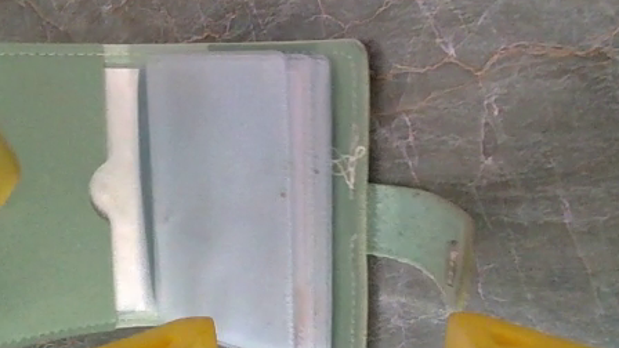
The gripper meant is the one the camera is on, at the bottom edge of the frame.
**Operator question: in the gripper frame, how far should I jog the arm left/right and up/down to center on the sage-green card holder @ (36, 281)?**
Go 9.8 centimeters to the left and 5.1 centimeters down.

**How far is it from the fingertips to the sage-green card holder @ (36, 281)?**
It measures 13.3 centimeters.

